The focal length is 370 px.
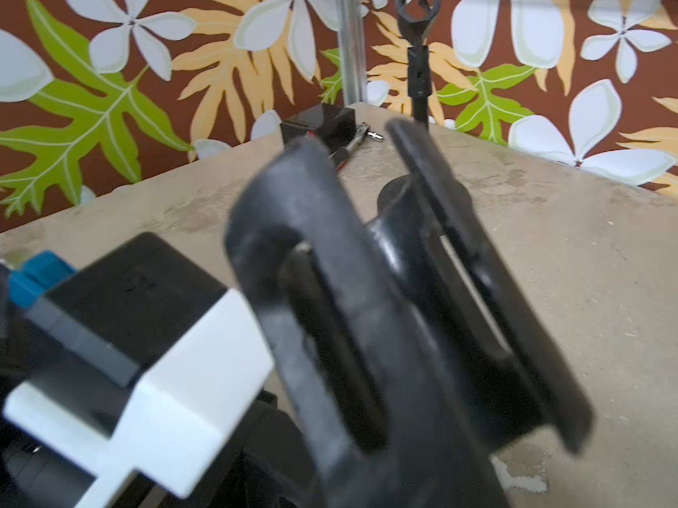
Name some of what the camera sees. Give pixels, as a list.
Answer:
- forked black clip (305, 250)

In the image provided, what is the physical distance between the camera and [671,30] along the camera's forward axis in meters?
0.351

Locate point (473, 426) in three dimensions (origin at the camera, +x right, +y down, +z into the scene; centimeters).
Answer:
(2.4, 2.8, 6.4)

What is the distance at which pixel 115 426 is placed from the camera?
0.089 metres

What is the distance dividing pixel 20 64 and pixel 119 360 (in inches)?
22.35

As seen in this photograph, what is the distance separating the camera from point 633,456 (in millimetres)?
210

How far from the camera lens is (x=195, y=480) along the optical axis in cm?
8.7

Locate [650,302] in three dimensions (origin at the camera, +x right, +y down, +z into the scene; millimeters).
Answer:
(270, 40, 287)

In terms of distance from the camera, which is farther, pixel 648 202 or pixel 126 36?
pixel 126 36

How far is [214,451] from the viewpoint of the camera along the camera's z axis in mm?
82

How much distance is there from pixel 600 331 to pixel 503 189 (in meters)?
0.217

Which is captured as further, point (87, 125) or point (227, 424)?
point (87, 125)

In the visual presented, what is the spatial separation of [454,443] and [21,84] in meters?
0.627

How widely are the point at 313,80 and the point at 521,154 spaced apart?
1.419 feet

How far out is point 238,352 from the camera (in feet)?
0.296

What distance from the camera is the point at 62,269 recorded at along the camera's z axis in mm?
101

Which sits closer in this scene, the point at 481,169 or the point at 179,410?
the point at 179,410

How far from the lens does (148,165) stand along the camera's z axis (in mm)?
622
